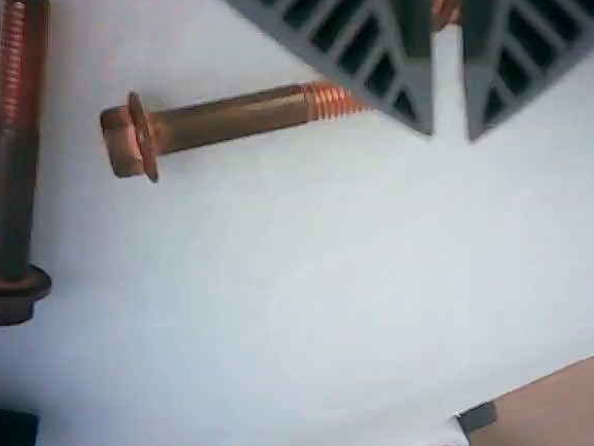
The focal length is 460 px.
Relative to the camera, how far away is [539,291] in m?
0.20

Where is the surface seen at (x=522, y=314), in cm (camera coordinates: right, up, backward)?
(9.9, -4.1, -20.3)

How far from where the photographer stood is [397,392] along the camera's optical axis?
0.666 feet

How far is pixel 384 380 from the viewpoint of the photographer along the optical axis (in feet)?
0.67

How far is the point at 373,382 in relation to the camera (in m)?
0.20

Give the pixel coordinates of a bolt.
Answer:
[223, 121]

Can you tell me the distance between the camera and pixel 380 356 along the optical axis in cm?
20.4

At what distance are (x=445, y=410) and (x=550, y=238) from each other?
3.50 inches

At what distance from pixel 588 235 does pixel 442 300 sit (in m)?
0.07

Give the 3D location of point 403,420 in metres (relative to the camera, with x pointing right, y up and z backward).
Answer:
(0.046, -0.086, -0.200)

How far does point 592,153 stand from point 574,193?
20mm

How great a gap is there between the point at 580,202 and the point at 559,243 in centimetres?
2.1

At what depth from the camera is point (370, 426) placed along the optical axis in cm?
20.1

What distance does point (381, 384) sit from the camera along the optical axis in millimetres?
203

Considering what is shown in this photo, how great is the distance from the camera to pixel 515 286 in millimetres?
206
